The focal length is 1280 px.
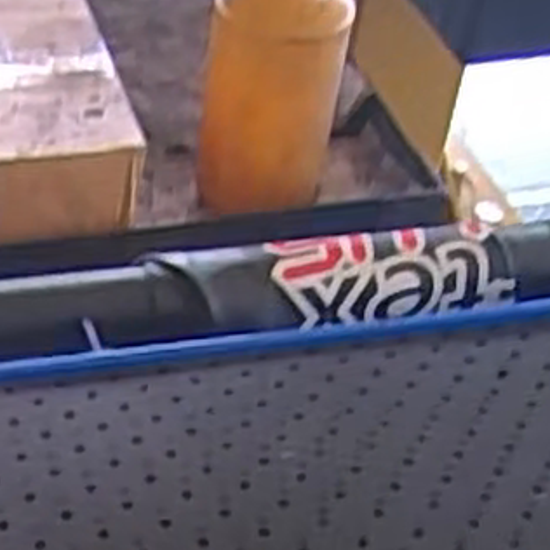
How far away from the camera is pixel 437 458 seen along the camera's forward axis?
50.8 centimetres

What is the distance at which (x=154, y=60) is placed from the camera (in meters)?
1.022

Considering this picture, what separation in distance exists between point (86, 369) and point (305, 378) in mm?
92

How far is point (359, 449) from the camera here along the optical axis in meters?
0.509

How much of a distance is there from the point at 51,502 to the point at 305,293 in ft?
0.685

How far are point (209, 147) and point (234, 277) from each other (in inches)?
7.63

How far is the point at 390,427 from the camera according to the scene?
0.522 meters

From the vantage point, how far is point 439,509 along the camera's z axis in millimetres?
487

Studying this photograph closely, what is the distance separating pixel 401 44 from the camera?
1583 millimetres

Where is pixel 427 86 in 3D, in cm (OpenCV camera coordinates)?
(19.4, -24.1, 163.6)

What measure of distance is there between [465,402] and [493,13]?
34.94 inches

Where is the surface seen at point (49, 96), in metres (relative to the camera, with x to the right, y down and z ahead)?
(-0.143, -0.113, 0.803)

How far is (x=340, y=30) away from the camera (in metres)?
0.772

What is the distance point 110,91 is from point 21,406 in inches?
13.69

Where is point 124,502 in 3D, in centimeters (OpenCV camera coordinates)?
(-5.5, 8.2, 46.8)

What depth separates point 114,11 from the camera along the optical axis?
107.6 centimetres

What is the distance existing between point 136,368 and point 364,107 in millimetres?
458

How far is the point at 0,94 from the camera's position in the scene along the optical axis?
2.656ft
